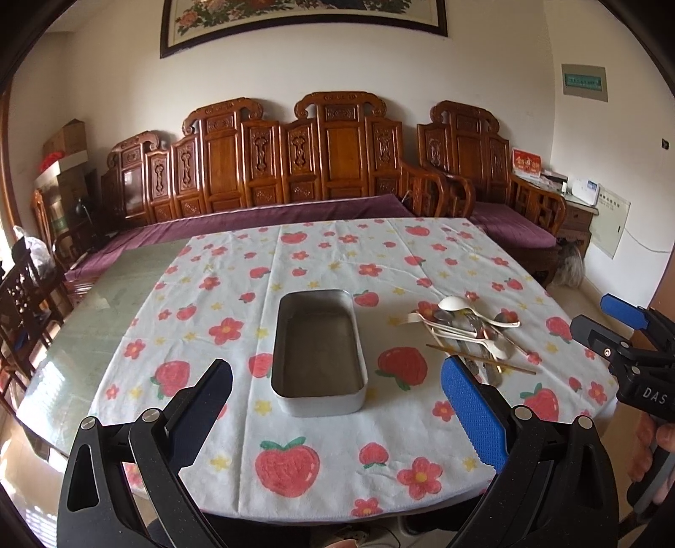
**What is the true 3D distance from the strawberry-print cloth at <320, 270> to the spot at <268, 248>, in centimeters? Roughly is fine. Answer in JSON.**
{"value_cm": 20}

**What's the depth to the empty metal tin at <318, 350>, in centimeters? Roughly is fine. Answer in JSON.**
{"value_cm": 41}

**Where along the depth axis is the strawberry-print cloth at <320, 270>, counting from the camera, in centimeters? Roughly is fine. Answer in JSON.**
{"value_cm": 60}

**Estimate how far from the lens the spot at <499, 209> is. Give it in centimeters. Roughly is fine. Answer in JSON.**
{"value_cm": 129}

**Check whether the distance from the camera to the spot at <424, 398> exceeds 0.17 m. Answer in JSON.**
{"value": true}

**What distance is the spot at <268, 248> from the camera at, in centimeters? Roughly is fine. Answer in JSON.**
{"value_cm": 71}

